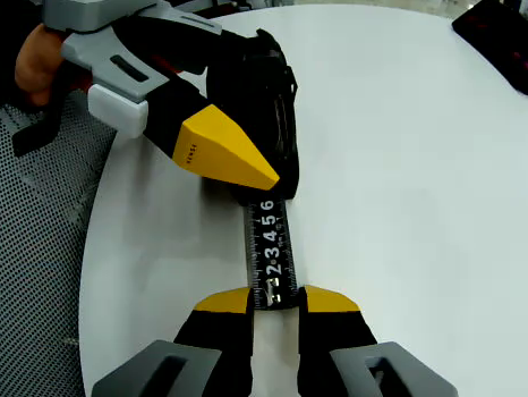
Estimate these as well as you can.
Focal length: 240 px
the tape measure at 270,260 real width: 23 millimeters
